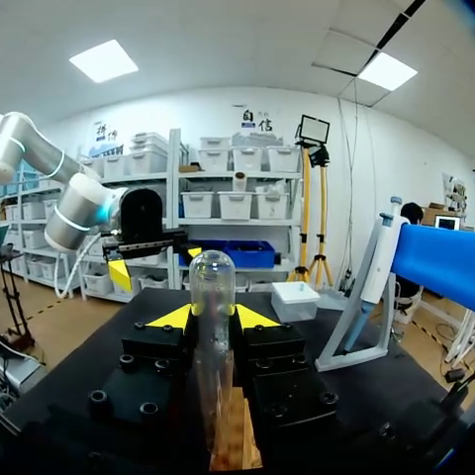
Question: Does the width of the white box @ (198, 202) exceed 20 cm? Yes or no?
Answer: Yes.

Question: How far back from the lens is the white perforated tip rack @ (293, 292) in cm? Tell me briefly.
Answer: That's 51.0 cm.

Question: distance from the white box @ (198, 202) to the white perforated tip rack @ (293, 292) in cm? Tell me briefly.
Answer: Looks like 145.3 cm.

